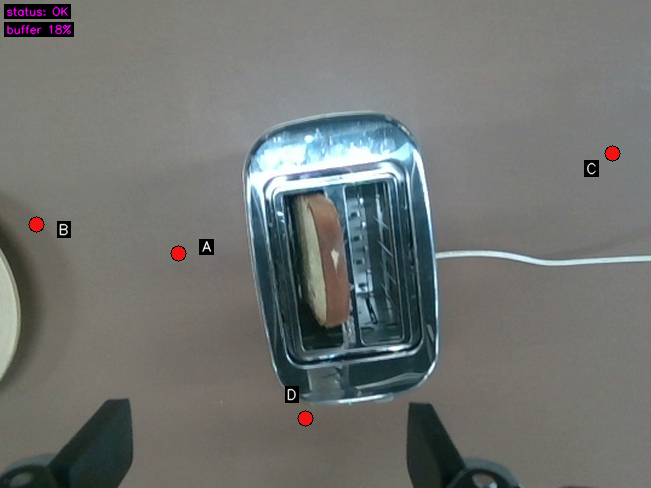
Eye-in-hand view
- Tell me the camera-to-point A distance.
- 57.8 cm
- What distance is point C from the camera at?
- 57.1 cm
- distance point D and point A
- 26.9 cm
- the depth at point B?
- 57.1 cm
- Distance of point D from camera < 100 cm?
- yes
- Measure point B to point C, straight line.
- 71.1 cm
